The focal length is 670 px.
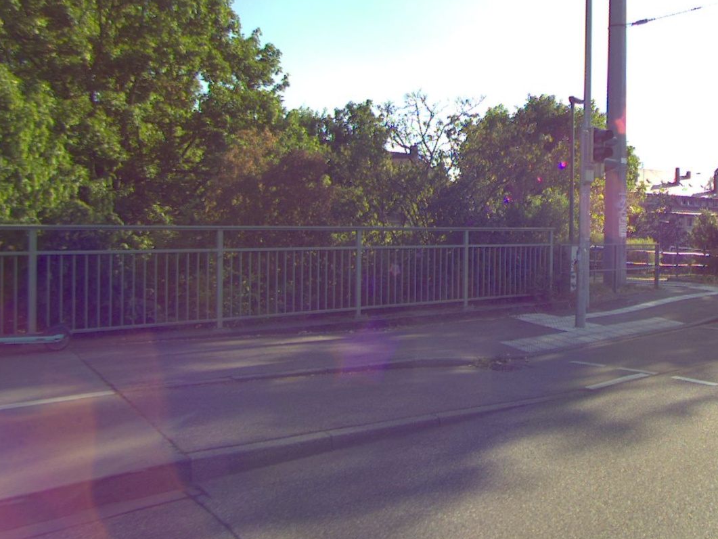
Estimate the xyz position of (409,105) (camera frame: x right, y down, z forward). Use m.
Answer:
(1.03, -3.21, 13.50)

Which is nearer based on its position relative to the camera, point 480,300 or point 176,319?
point 176,319

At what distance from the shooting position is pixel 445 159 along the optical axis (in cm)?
1301

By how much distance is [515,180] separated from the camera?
41.9 feet

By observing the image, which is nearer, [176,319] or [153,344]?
[153,344]

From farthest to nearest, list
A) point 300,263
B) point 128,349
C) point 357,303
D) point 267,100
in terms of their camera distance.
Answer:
point 267,100
point 300,263
point 357,303
point 128,349

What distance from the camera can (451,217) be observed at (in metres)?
12.5

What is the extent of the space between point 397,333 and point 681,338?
410cm

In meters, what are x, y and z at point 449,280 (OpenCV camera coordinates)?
(1.64, 0.19, 12.04)

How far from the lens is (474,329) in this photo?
393 inches

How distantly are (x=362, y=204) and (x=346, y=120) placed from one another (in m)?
30.4

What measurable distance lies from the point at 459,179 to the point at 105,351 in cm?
698

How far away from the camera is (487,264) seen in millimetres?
12075

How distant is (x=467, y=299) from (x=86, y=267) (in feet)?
19.0

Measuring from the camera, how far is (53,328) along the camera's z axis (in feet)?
25.1

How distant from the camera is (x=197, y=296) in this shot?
9.04 meters

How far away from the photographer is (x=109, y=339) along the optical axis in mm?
8262

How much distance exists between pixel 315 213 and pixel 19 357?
5.00 metres

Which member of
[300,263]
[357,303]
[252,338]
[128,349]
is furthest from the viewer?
[300,263]

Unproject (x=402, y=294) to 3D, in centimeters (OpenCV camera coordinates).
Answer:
(75, 40, 1108)

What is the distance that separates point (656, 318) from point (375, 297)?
4886 millimetres

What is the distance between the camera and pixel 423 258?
1245 cm

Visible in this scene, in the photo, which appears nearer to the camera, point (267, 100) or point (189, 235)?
point (189, 235)
